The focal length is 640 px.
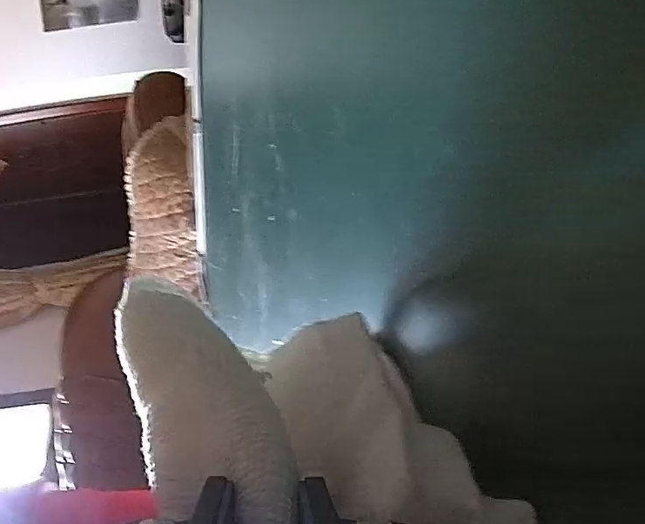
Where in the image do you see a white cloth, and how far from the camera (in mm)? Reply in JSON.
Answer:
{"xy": [208, 407], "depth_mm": 127}

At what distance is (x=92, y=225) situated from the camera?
3.139 meters

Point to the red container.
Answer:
(86, 520)

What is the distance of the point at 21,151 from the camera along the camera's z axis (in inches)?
111.00

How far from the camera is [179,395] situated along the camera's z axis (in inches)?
5.07

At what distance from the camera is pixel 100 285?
210.9cm

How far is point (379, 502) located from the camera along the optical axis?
12.6 centimetres

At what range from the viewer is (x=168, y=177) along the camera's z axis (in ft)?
4.934

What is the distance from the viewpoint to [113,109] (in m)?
2.733
